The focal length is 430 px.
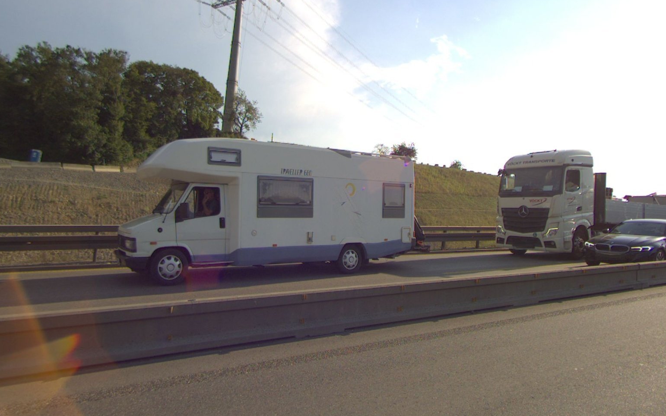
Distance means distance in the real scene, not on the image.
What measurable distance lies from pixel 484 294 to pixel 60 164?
6951cm

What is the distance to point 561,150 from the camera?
1474 centimetres

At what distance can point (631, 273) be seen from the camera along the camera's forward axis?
9.49 metres

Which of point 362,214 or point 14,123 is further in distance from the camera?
point 14,123

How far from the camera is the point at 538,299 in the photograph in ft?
24.1

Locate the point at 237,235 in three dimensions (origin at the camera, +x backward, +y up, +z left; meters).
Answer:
(-8.37, -0.52, 1.91)

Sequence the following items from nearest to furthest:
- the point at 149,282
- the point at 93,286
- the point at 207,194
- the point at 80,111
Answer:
the point at 93,286, the point at 149,282, the point at 207,194, the point at 80,111

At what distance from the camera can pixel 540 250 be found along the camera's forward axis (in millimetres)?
16660

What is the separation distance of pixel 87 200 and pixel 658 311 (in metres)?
63.8

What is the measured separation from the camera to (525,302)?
7093 millimetres

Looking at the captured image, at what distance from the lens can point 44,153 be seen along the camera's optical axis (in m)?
73.1

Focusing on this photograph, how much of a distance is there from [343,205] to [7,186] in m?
60.5

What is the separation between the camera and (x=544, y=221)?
1452cm

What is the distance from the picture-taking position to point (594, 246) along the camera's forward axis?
1289 cm

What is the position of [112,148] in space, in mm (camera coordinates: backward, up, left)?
(-76276, 10411, 40497)

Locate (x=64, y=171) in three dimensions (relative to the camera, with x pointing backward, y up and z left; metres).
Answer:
(-60.74, 5.22, 39.50)

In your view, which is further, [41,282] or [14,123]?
[14,123]

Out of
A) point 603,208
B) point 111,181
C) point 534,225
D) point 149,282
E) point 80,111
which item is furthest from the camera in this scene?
point 80,111

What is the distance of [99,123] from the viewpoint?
241 feet

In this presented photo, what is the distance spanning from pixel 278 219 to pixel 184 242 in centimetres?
193

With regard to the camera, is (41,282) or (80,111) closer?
(41,282)

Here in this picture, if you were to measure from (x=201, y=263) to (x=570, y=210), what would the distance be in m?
12.6

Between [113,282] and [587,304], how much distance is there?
8.01 m
